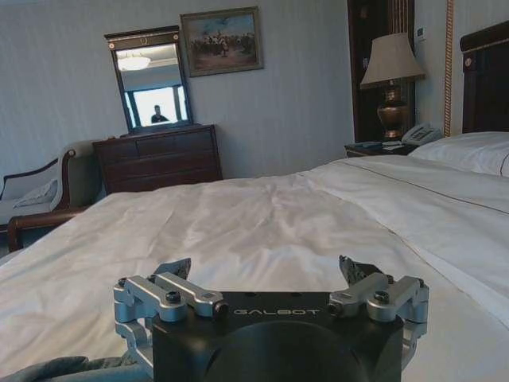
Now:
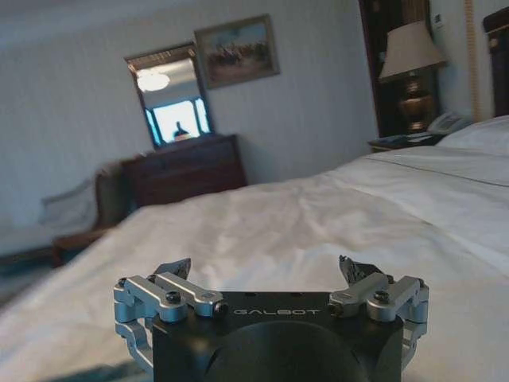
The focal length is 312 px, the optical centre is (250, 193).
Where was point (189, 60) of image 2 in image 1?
[173, 45]
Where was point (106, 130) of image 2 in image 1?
[80, 108]
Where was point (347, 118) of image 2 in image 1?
[327, 119]
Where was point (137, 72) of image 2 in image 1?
[118, 52]
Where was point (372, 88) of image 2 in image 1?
[353, 93]
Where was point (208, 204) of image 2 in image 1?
[180, 194]
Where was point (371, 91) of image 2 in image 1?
[351, 95]
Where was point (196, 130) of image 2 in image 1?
[174, 117]
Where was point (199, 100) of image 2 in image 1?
[180, 87]
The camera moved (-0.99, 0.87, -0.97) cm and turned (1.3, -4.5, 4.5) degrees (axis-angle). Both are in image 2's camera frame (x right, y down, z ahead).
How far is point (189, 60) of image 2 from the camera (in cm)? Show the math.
In image 1: (173, 45)
Lens distortion: small
Corrected for the turn = (173, 45) rotated by (-1.3, 4.5, -4.5) degrees = (188, 61)
Shift in x = 188 − 189 = -1 px, too small to triangulate
Depth ≈ 325.1 cm
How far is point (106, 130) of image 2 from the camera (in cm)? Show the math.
In image 1: (80, 108)
Lens distortion: small
Corrected for the turn = (80, 108) rotated by (-1.3, 4.5, -4.5) degrees = (106, 131)
Shift in y = 131 − 130 = 1 px, too small to triangulate
Depth ≈ 341.0 cm
